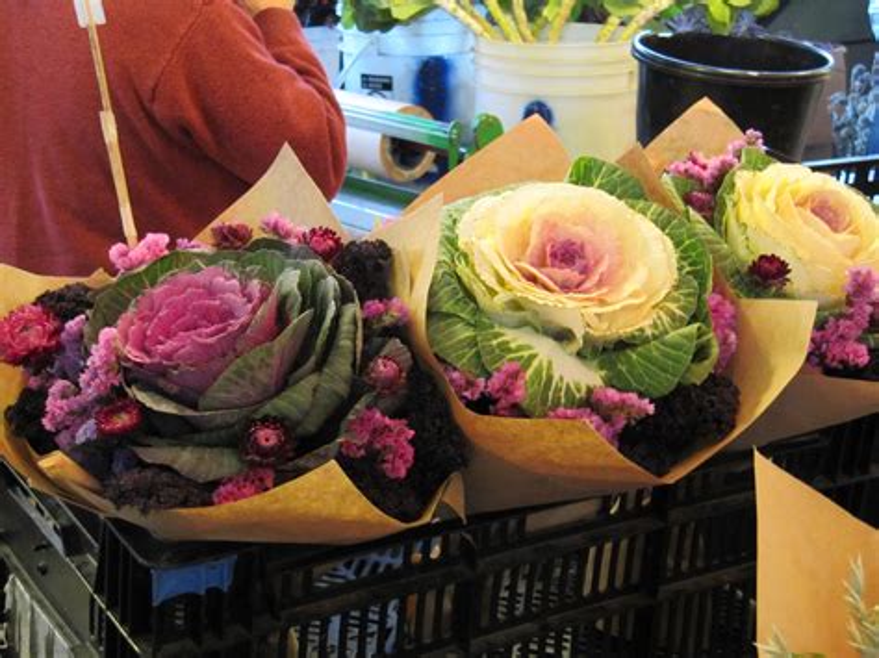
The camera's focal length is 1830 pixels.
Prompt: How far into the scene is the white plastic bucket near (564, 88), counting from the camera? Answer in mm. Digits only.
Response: 2901

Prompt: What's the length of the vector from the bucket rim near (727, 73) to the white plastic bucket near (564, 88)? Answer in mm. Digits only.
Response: 498

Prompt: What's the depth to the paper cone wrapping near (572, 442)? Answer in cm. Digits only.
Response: 148.4

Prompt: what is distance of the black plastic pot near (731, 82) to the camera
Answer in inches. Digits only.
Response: 96.2

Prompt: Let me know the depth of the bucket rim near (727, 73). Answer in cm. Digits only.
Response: 244.1

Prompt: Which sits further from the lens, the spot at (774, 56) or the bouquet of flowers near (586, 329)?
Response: spot at (774, 56)

